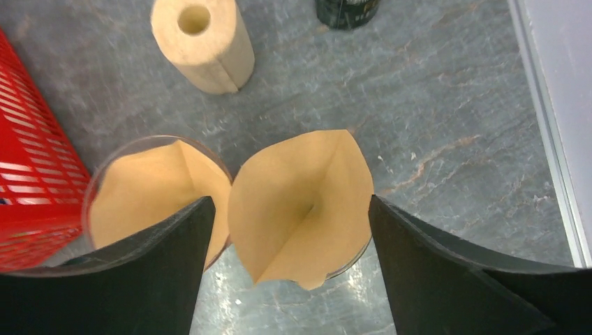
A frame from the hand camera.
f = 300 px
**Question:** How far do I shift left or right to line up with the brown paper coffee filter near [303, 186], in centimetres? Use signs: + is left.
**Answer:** -1.0

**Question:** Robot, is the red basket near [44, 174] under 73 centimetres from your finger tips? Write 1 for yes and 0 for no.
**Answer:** 1

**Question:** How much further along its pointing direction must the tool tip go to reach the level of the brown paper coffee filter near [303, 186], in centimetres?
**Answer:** 7.6

